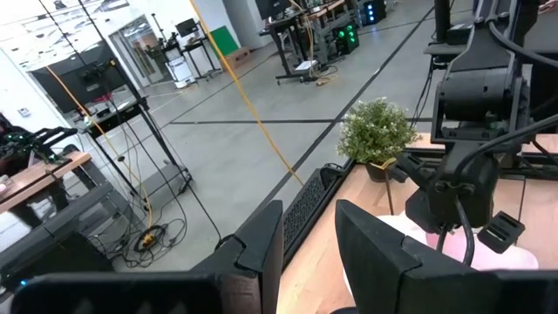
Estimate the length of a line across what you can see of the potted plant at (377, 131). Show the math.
True size ≈ 16.1 cm
Edge pixels: (355, 160), (397, 107)
Size in the image = √((397 - 355)² + (160 - 107)²) = 68 px
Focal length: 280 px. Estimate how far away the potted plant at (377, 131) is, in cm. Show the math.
Distance = focal length · true size / size in the image = 280 · 16.1 / 68 = 66.3 cm
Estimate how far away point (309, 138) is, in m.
2.985
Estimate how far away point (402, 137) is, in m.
0.655
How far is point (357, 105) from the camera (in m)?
0.707
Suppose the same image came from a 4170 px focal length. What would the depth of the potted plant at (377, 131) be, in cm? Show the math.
Distance = focal length · true size / size in the image = 4170 · 16.1 / 68 = 987.3 cm
